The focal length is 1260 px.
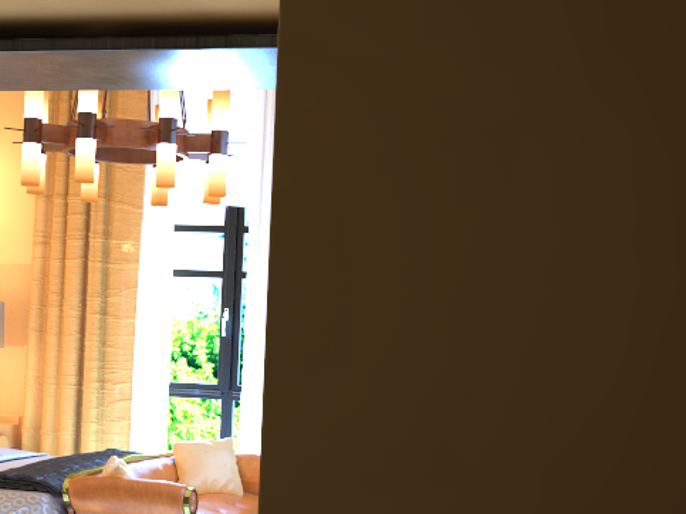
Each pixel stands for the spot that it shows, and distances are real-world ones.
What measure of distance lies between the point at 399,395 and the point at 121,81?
1.77 meters

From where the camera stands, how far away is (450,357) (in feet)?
9.39

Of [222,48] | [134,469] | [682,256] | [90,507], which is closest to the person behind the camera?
[682,256]

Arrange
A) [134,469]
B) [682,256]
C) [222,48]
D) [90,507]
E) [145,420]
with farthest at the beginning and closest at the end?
[145,420] > [134,469] > [90,507] > [222,48] > [682,256]

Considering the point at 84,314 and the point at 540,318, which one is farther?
the point at 84,314

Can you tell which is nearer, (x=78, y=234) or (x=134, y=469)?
(x=134, y=469)

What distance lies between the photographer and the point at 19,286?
27.3 feet

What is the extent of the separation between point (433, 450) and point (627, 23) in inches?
41.3

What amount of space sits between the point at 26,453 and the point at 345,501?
451 cm

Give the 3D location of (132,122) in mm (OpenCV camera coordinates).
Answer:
(-987, -628, 5905)

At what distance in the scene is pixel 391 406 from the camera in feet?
9.47

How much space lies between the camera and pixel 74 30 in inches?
151

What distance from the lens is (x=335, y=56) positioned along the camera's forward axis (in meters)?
2.97

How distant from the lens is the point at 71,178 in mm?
8056

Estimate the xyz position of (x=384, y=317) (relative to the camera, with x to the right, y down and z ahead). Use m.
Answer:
(0.09, 0.14, 2.90)

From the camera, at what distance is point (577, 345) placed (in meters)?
2.81

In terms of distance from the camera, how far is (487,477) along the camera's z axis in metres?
2.83

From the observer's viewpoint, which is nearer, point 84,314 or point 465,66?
point 465,66

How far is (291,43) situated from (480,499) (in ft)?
3.77

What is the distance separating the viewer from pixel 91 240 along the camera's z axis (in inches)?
315

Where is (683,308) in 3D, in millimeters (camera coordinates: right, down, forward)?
(742, 114, 2763)

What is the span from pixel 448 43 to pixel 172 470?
4.34 m

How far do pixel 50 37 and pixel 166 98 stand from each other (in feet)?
5.96
